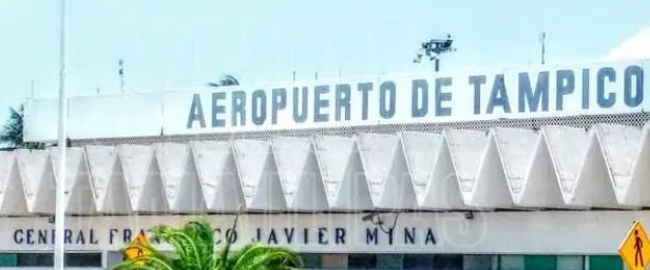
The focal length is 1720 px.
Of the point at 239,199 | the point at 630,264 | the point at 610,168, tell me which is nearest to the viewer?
the point at 630,264

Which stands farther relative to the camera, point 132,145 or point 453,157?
point 132,145

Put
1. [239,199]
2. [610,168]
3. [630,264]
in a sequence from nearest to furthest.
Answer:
1. [630,264]
2. [610,168]
3. [239,199]

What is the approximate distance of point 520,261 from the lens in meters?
40.4

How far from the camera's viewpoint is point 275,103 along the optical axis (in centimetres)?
4765

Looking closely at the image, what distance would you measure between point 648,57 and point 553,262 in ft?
19.8

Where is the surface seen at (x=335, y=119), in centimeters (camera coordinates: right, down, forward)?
(27, -42, 4670)

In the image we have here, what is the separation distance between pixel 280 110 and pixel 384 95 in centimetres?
328

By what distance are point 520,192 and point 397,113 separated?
7417 millimetres

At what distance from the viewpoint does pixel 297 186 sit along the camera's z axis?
4314 cm

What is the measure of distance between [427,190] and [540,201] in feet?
9.48

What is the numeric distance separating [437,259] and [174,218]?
8383 mm

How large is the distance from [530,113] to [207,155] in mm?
8438

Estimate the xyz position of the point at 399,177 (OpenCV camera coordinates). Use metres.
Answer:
(1.79, 1.03, 41.28)

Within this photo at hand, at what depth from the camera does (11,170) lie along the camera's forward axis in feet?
158

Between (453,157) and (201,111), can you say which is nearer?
(453,157)

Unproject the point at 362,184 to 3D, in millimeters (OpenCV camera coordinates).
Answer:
(915, 1199, 41922)

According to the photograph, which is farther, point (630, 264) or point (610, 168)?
point (610, 168)

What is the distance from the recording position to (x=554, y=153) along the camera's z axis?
38408 mm

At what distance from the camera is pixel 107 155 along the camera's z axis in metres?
46.8

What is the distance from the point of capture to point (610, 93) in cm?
4217

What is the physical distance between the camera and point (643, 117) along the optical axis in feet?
136

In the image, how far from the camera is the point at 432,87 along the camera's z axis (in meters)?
45.2
